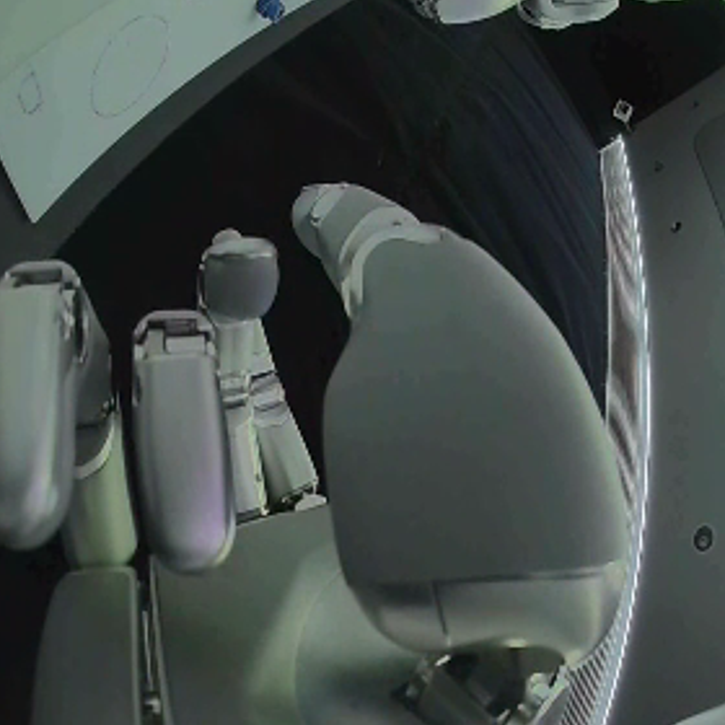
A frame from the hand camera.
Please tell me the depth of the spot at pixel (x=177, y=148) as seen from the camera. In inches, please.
I'd say 11.6 in.
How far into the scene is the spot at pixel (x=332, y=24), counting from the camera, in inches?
I'd say 17.3 in.
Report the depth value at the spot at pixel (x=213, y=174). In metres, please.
The spot at pixel (x=213, y=174) sits about 0.332 m away.
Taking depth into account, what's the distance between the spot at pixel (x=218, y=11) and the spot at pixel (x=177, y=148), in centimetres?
Close to 14.1 cm.
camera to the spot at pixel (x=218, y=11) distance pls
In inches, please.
Around 7.4 in.
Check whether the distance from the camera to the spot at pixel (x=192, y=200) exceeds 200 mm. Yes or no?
yes
